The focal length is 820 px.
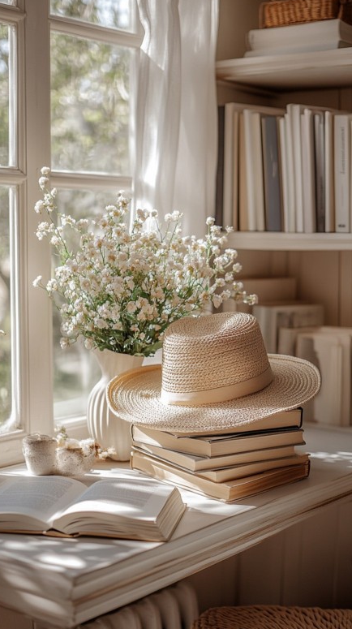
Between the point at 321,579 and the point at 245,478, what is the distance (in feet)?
2.76

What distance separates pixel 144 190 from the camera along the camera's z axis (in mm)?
2038

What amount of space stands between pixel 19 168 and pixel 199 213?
0.48 meters

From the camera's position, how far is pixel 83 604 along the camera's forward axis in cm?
118

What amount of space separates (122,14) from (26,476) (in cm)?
121

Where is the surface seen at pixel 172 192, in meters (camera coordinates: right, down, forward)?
(-0.01, -0.31, 2.04)

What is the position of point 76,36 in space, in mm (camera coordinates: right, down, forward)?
(-244, -681, 2002)

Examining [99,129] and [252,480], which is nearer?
[252,480]

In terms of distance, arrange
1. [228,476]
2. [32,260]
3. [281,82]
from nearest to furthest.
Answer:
[228,476] < [32,260] < [281,82]

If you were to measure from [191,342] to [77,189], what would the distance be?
0.60 metres

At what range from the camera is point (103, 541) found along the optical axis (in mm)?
1366

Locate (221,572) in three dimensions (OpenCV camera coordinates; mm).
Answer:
(124, 713, 2255)

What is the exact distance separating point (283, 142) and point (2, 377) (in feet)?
3.12

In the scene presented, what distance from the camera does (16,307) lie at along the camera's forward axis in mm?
1903

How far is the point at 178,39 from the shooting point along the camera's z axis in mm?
2019

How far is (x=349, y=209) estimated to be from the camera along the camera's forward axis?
6.92ft

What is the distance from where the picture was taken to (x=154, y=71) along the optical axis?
2.04m

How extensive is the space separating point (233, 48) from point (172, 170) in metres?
0.54

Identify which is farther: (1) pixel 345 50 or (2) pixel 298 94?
(2) pixel 298 94

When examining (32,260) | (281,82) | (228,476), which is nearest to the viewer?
(228,476)

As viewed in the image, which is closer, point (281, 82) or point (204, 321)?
point (204, 321)

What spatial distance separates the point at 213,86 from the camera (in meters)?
2.15

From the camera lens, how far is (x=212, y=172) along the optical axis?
2.15m
